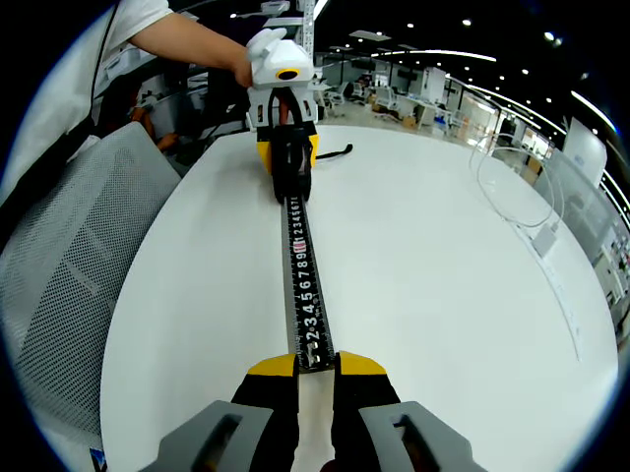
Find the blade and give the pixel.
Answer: column 304, row 290
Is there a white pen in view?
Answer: Nope
